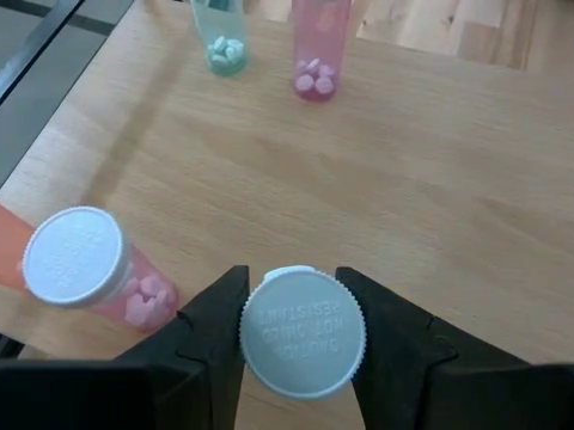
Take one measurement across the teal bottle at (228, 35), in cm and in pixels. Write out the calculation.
Actual size ≈ 2.2 cm
Edges: (201, 39), (245, 34)
Apparent size = √((245 - 201)² + (39 - 34)²) = 44 px
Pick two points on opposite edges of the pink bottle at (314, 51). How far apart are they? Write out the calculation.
Actual size ≈ 2.2 cm
Edges: (293, 51), (343, 51)
Apparent size = 343 - 293 = 50 px
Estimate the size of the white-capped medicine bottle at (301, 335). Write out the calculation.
Actual size ≈ 2.6 cm
Edges: (274, 391), (331, 276)
Apparent size = √((331 - 274)² + (391 - 276)²) = 128 px
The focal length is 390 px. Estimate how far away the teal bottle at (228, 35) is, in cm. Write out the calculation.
Distance = focal length × actual size / apparent size = 390 × 2.2 / 44 = 19.5 cm
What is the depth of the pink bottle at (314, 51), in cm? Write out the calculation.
Distance = focal length × actual size / apparent size = 390 × 2.2 / 50 = 17.2 cm
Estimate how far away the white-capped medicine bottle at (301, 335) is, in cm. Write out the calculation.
Distance = focal length × actual size / apparent size = 390 × 2.6 / 128 = 7.9 cm
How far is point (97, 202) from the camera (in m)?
0.174
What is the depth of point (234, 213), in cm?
16.5
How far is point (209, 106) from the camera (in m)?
0.191
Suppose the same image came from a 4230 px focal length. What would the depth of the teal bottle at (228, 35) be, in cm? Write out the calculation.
Distance = focal length × actual size / apparent size = 4230 × 2.2 / 44 = 211.5 cm
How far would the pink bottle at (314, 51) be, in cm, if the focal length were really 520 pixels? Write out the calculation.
Distance = focal length × actual size / apparent size = 520 × 2.2 / 50 = 22.9 cm
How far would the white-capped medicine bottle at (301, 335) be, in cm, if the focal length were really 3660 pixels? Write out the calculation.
Distance = focal length × actual size / apparent size = 3660 × 2.6 / 128 = 74.3 cm
